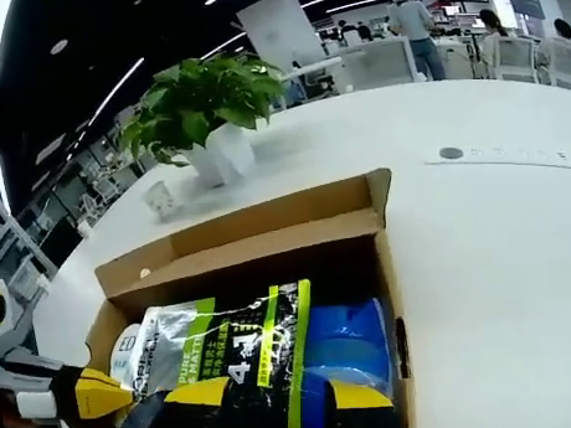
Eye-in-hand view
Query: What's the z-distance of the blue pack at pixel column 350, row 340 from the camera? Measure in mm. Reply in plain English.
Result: Measured from the camera, the blue pack at pixel column 350, row 340 is 138 mm away.
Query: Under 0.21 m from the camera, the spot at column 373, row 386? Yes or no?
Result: Yes.
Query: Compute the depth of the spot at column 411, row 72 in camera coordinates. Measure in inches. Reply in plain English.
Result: Relative to the camera, the spot at column 411, row 72 sits at a depth of 53.6 in.
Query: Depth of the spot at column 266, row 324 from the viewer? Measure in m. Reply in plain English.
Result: The z-distance from the camera to the spot at column 266, row 324 is 0.155 m.
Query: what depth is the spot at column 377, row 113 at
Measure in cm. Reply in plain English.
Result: The spot at column 377, row 113 lies at roughly 60.0 cm from the camera.
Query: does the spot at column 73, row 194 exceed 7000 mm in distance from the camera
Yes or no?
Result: No.
